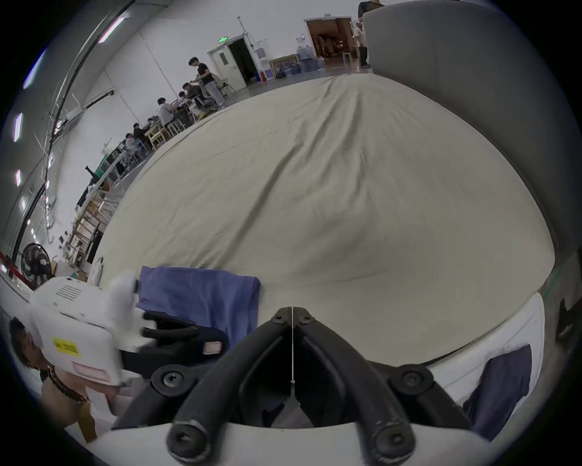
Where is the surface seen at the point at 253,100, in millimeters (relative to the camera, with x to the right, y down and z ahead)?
(-232, -830, 859)

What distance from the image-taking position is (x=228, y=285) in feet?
0.804

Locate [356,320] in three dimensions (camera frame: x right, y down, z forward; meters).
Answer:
(0.078, 0.105, 0.181)

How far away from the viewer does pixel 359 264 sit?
0.215m

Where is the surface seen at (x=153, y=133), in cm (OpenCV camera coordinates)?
(-406.5, -296.1, 343.6)

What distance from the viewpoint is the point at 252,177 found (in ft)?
1.243

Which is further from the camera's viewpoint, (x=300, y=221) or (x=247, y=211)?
(x=247, y=211)

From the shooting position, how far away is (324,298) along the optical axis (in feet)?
0.676

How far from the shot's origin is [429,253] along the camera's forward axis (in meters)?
0.188

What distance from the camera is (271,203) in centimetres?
31.6

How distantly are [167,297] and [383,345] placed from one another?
36.3cm

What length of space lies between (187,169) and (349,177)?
0.579 metres

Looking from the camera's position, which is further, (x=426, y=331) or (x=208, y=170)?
(x=208, y=170)

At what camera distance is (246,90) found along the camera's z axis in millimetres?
4280

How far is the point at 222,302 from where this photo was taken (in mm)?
235

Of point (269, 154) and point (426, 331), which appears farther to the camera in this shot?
point (269, 154)

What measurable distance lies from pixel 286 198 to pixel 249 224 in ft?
0.269

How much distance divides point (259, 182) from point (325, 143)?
18.6 centimetres

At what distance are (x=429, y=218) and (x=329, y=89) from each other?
0.808m

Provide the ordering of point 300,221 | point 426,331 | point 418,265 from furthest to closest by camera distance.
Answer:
point 300,221 > point 418,265 > point 426,331

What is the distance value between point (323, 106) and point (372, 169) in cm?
40.4

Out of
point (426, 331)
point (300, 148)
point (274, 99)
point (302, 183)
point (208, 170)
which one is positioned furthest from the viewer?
point (274, 99)

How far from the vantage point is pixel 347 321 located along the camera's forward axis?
183mm
